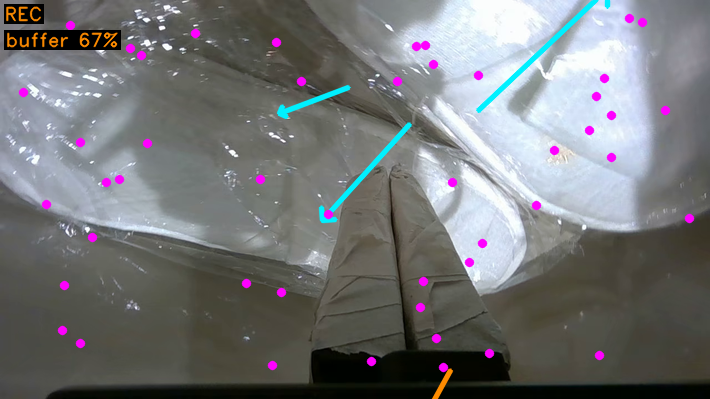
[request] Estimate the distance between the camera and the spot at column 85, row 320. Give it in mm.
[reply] 157 mm
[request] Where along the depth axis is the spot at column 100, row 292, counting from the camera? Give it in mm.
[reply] 158 mm
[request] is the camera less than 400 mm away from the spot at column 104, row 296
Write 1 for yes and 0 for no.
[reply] 1
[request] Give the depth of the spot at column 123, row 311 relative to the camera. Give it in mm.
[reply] 163 mm
